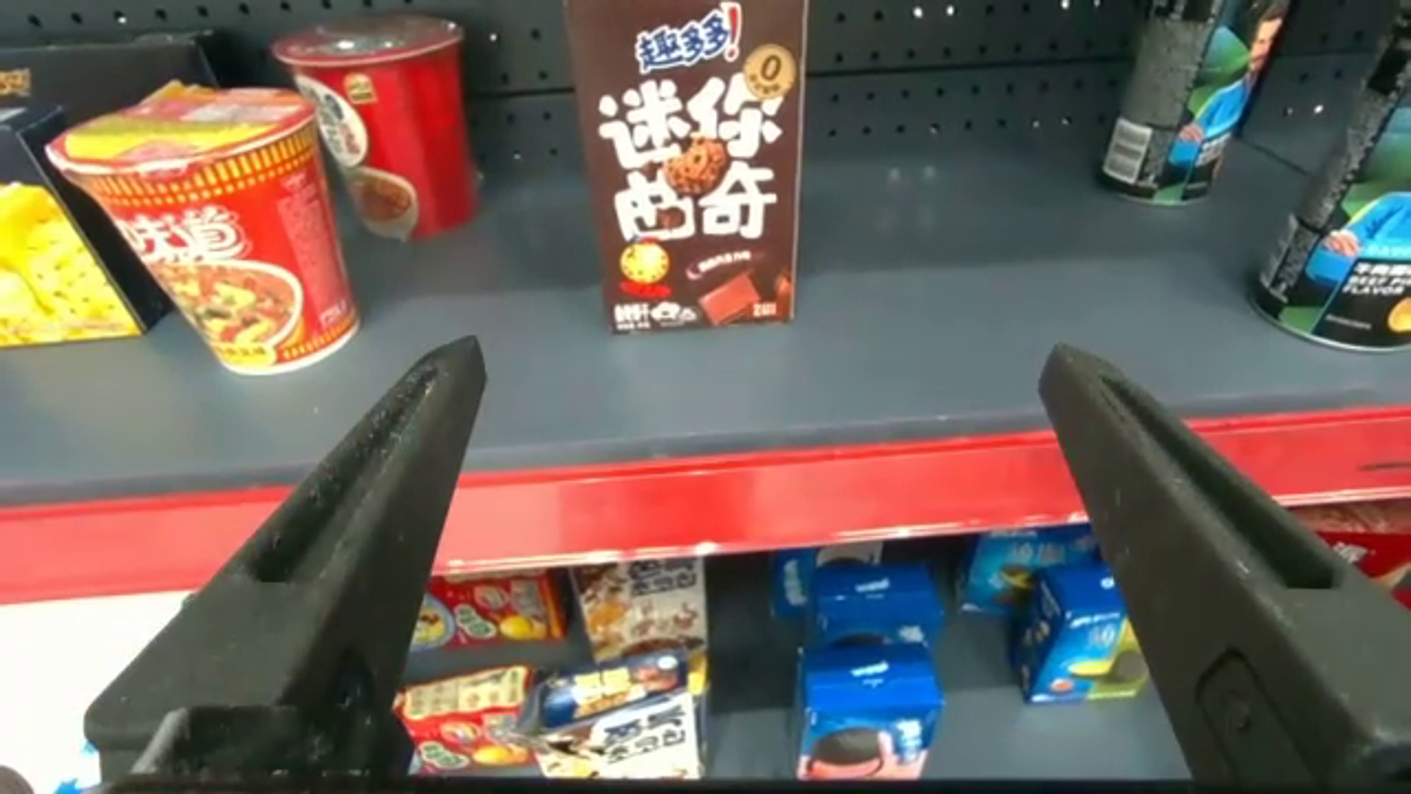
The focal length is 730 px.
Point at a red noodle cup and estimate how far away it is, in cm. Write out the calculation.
Pixel: (212, 223)
Opposite edges: (155, 278), (319, 138)
Apparent size = sqrt((319 - 155)^2 + (278 - 138)^2) = 216 px
Actual size: about 8.7 cm
Distance = focal length * actual size / apparent size = 730 * 8.7 / 216 = 29.4 cm
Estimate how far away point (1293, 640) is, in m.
0.072
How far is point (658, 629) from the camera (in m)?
0.581
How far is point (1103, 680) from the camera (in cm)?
60.0
